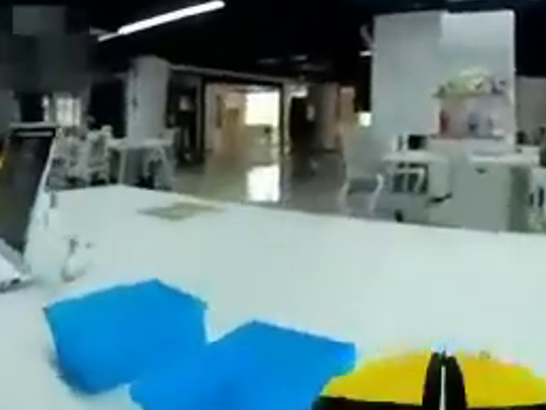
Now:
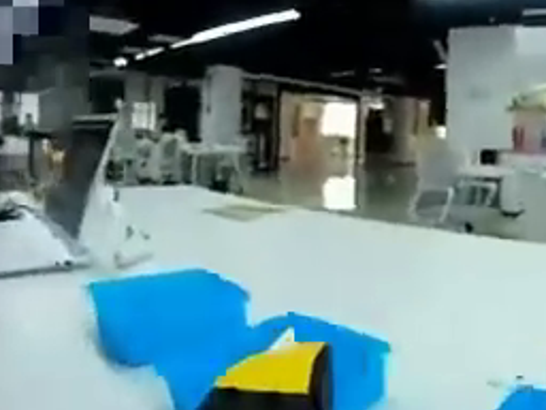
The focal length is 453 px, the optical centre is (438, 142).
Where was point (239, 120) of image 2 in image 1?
[164, 113]
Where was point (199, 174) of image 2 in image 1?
[127, 170]
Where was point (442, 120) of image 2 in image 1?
[367, 106]
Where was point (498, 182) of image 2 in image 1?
[425, 168]
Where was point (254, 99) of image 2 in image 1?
[179, 91]
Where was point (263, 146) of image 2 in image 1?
[187, 138]
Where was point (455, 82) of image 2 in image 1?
[380, 68]
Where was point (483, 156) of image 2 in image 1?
[409, 142]
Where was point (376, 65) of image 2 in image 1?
[301, 52]
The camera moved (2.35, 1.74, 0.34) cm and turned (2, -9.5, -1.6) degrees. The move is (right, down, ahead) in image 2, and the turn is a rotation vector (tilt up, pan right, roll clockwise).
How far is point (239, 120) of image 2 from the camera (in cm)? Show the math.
In image 1: (164, 113)
Lens distortion: too large to triangulate
Depth: about 441.5 cm
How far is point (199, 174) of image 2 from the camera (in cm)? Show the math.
In image 1: (127, 170)
Lens distortion: too large to triangulate
Depth: about 451.5 cm
